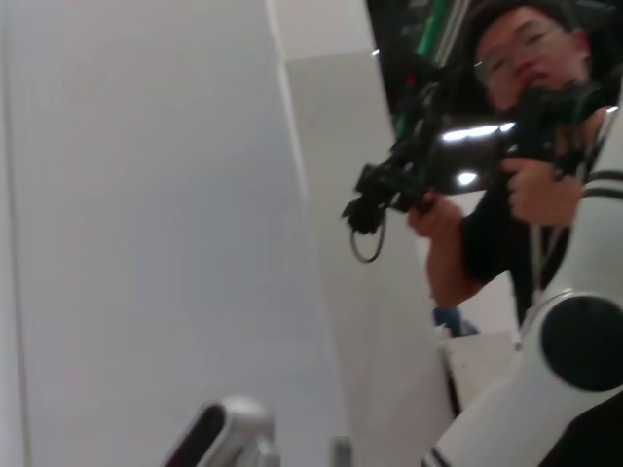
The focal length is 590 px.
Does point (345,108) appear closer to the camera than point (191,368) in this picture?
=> no
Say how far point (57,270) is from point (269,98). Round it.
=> Estimated: 36 cm.
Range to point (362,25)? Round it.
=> Maybe 254 cm.
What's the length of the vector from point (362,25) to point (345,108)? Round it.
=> 39 cm
